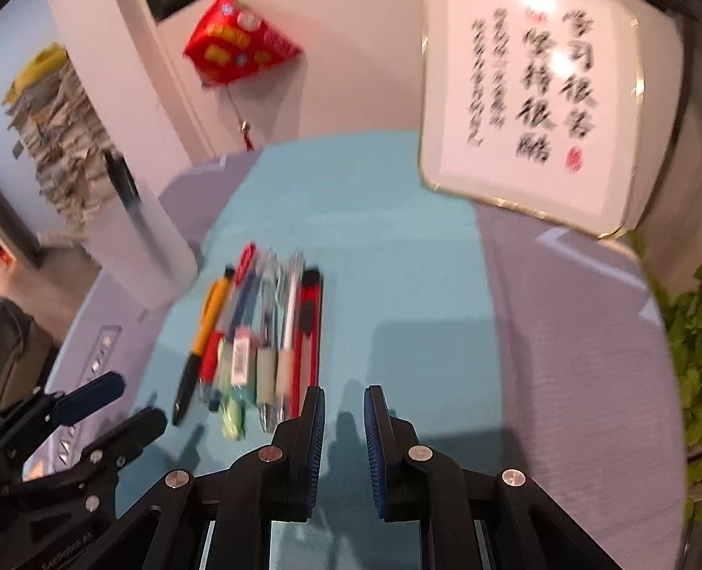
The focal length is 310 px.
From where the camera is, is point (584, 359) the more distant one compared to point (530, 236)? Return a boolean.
False
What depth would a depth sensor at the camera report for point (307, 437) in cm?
About 8.3 cm
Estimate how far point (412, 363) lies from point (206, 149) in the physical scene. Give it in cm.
About 73.7 cm
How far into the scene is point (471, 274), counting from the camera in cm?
About 20.3 cm
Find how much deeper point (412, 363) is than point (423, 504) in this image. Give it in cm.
About 11.1 cm
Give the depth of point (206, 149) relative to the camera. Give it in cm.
About 65.7 cm
